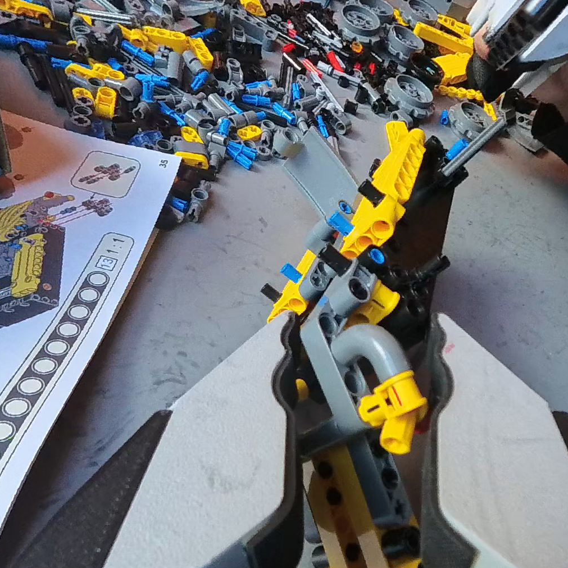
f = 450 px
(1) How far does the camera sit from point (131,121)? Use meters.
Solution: 0.25 meters
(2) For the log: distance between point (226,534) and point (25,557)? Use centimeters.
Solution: 3 centimeters
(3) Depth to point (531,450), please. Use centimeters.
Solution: 7 centimeters
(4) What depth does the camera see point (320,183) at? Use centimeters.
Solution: 19 centimeters
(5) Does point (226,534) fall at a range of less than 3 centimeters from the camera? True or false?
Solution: false
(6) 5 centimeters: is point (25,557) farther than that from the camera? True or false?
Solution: true
